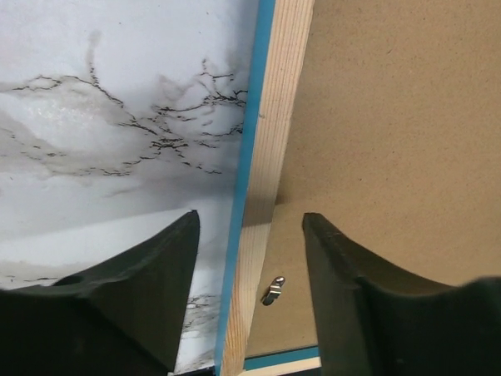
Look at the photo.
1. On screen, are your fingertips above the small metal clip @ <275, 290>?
yes
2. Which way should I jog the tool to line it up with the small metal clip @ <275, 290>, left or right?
right
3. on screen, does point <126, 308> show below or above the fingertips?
below
